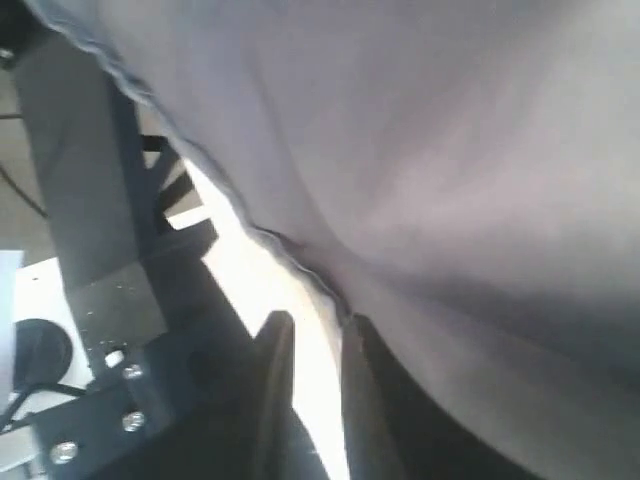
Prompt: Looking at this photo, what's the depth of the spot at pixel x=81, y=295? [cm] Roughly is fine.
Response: 47 cm

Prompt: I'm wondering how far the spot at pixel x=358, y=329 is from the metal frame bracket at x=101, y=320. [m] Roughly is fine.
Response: 0.41 m

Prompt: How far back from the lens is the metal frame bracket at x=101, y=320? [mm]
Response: 455 mm

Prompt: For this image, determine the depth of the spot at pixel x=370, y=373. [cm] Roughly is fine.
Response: 9 cm

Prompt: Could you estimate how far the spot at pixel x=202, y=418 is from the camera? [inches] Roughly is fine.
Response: 3 in

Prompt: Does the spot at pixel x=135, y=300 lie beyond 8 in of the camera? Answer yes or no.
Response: yes

